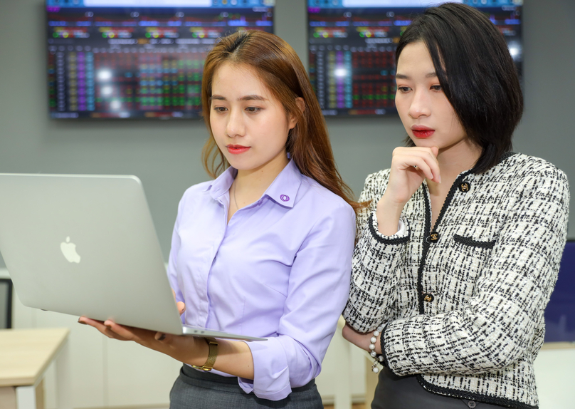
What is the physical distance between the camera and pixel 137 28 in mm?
2672

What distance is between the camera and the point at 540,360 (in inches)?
70.1

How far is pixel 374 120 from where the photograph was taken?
9.52 feet

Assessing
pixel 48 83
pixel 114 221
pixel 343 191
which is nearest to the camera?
pixel 114 221

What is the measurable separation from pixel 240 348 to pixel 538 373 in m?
1.18

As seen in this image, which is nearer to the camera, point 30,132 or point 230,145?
point 230,145

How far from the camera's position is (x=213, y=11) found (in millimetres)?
2701

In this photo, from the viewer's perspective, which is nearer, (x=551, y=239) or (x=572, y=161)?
(x=551, y=239)

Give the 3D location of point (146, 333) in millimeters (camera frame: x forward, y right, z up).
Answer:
(974, -272, -247)

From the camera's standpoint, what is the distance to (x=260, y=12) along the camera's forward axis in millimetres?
2705

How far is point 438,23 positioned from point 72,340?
8.00 ft

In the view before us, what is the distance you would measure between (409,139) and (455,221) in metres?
0.30

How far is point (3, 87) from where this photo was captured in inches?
107

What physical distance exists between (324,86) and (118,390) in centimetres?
199

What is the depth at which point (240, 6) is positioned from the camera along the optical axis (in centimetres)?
270

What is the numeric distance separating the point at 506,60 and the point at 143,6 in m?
2.15

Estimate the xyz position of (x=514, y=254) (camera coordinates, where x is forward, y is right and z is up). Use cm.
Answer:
(96, 43, -9)

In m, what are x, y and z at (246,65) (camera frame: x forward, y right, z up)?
(1.14, -0.09, 0.31)

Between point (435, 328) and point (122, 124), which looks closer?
point (435, 328)

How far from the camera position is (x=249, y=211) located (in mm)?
1203

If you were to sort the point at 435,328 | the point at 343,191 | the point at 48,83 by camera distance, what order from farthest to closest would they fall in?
the point at 48,83
the point at 343,191
the point at 435,328

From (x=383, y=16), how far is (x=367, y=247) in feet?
6.76

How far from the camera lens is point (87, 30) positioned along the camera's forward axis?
8.70ft
